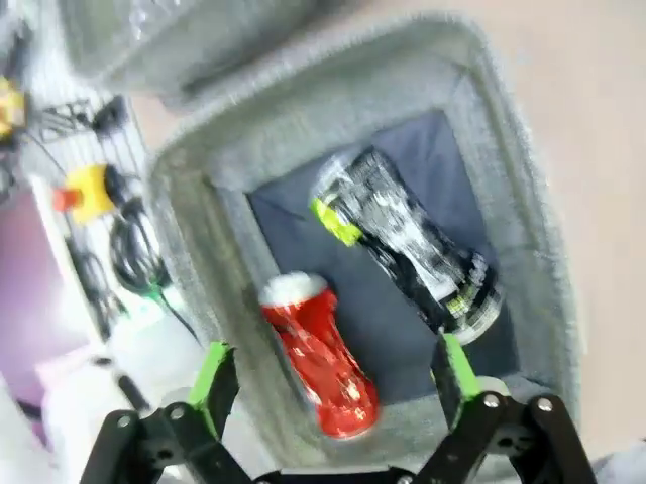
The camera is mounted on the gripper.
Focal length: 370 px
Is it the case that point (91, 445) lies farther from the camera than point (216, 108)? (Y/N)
Y
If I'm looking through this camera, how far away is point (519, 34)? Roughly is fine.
Approximately 20 cm
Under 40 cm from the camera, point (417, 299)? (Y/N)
Y
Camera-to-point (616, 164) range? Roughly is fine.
Approximately 20 cm
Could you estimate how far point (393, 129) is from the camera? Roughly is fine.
Approximately 24 cm
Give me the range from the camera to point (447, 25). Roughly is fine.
Approximately 15 cm
